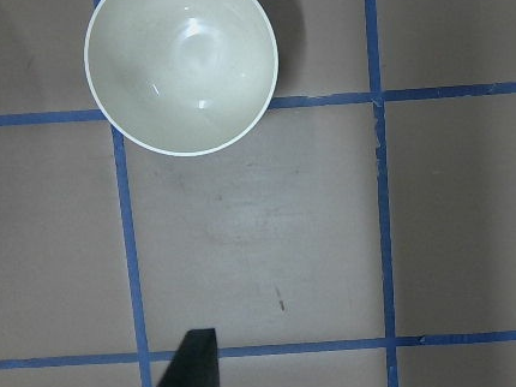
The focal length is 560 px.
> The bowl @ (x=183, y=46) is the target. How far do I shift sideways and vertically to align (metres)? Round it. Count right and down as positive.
[-0.16, -0.10]
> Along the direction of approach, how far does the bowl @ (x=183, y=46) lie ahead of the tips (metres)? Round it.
0.35
